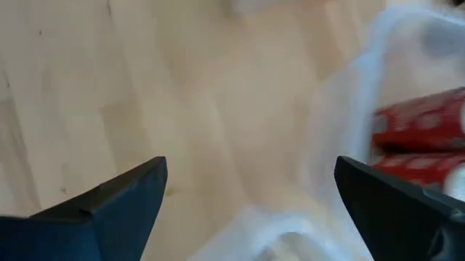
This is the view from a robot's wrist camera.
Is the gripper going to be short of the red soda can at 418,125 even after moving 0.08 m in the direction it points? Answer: yes
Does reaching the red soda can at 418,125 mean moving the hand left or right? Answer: right
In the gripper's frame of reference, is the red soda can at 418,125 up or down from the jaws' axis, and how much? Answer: 0.023 m down
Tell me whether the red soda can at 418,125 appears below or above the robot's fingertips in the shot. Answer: above
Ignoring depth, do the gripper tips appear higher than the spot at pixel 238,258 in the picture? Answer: yes
